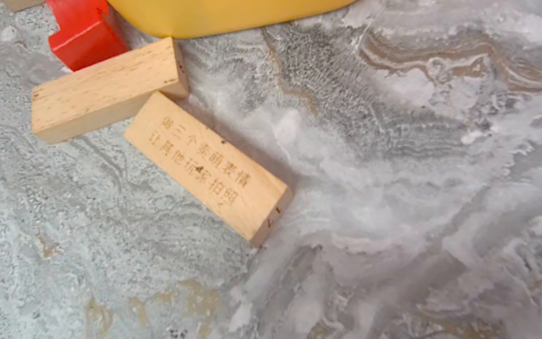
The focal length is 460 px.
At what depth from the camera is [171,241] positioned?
193mm

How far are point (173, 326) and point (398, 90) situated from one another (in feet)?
0.420

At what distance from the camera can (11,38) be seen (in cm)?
25.0

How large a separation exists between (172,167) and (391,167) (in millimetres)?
88

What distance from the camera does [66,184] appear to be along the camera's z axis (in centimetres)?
21.1

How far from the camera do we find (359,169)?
7.38 inches

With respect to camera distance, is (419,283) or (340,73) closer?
(419,283)

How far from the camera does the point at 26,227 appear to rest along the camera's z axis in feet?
0.684

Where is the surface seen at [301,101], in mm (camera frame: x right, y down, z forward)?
(13, -29, 202)

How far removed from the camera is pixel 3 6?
0.260 meters

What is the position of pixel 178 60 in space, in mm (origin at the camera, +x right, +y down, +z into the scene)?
(-44, -48, 211)

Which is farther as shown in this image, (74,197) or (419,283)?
(74,197)

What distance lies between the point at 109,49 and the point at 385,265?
15.5 centimetres

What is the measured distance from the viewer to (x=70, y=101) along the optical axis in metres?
0.209

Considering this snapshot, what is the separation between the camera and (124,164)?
209 millimetres

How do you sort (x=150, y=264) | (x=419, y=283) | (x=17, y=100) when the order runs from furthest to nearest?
1. (x=17, y=100)
2. (x=150, y=264)
3. (x=419, y=283)

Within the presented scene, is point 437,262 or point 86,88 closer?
point 437,262

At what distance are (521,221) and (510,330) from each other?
0.035m

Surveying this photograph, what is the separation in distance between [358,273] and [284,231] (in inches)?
1.24

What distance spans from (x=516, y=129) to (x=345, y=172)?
65mm

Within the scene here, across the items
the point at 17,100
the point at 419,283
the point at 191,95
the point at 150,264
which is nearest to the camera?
the point at 419,283

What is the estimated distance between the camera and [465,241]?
17.2 cm

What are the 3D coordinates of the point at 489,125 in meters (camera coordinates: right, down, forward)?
(0.084, -0.017, 0.183)
